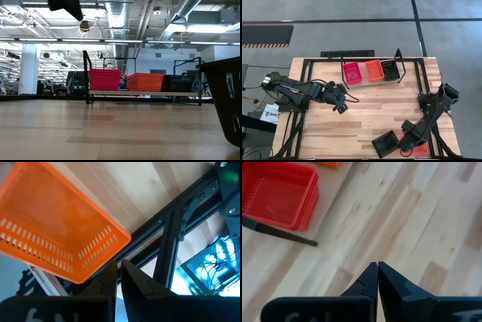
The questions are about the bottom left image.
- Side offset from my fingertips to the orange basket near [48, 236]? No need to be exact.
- left 0.10 meters
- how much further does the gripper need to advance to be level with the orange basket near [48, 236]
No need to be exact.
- approximately 0.13 meters
